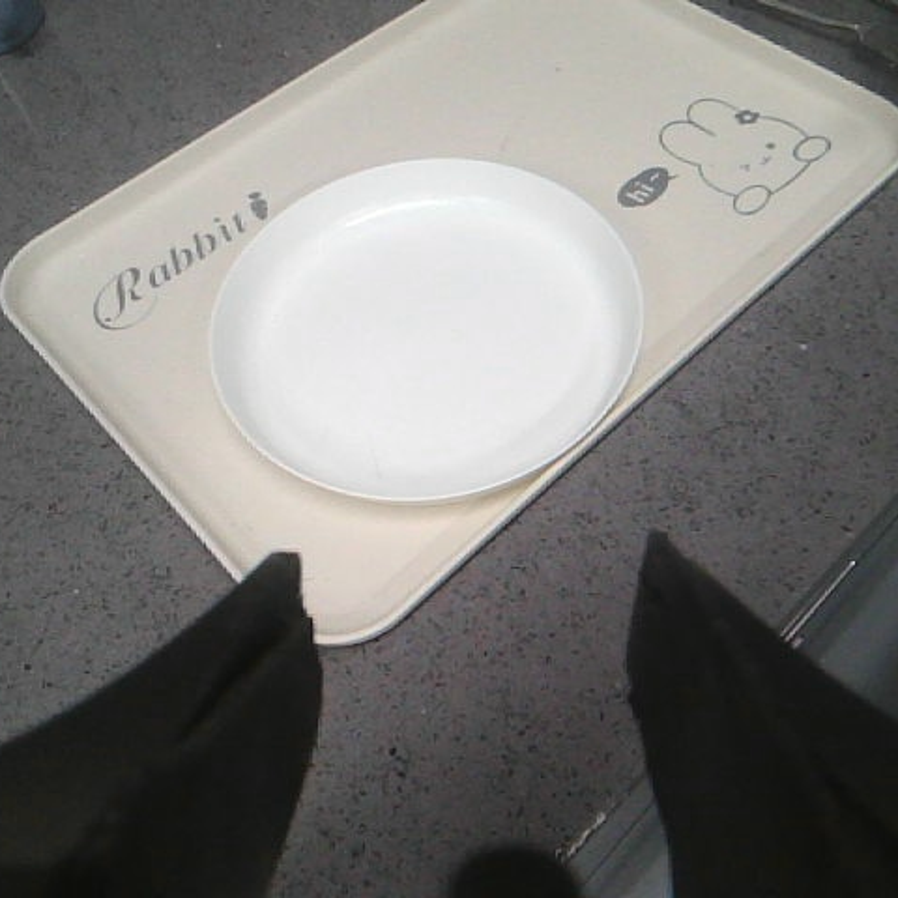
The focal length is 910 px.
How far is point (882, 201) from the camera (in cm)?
43.1
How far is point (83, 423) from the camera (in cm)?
39.5
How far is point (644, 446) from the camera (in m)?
0.368
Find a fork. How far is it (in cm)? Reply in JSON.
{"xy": [885, 42], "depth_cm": 49.2}
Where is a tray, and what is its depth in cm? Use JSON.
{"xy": [724, 150], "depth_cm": 45.5}
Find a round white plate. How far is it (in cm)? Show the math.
Position in the image: (429, 326)
Edges: (212, 330), (640, 330)
Span in the image = 640 − 212 = 428 px
Physical span ≈ 18.2 cm
Distance = focal length × physical span ÷ span in the image = 910 × 18.2 ÷ 428 = 38.7 cm
